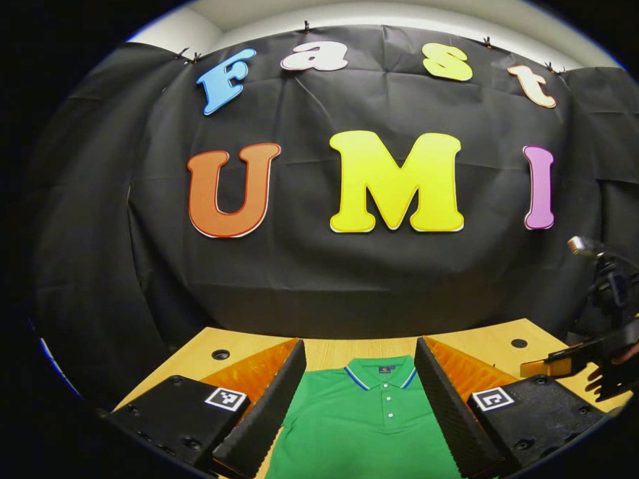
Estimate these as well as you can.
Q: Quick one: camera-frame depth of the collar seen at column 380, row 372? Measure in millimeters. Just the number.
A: 425
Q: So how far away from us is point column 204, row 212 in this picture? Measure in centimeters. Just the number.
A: 59.5
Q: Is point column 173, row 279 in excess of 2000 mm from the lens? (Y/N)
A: N
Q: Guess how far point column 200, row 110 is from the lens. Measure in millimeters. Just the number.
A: 597
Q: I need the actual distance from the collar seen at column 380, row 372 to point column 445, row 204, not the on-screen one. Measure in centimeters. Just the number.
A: 48.8
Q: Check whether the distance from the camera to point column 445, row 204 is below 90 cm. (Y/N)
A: Y
